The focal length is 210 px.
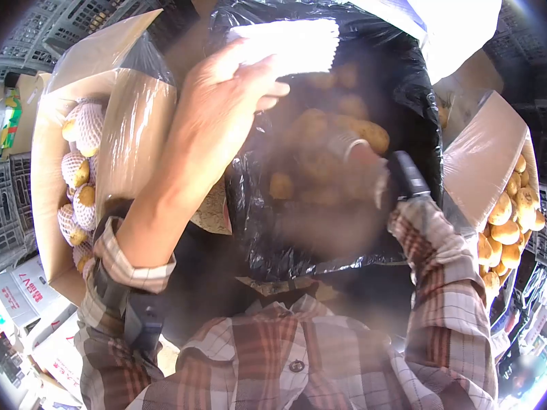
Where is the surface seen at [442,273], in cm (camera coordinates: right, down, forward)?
(20.1, 7.7, 17.9)

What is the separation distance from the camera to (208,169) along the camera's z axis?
11.8 centimetres

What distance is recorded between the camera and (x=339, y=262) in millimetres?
298

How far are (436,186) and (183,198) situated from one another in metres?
0.376

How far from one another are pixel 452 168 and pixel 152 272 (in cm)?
48.9

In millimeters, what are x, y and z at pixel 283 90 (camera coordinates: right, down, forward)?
(10, -110, 179)

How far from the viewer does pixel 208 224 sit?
1.922 feet

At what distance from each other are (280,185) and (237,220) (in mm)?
247

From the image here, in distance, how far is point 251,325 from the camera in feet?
0.666

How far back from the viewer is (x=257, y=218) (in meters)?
0.298

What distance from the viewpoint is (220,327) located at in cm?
19.6

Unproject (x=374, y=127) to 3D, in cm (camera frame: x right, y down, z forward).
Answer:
(21.7, -16.9, 39.3)

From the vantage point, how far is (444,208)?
0.936 feet

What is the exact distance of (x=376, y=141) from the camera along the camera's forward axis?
15.53 inches

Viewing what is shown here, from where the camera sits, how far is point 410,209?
0.243 metres
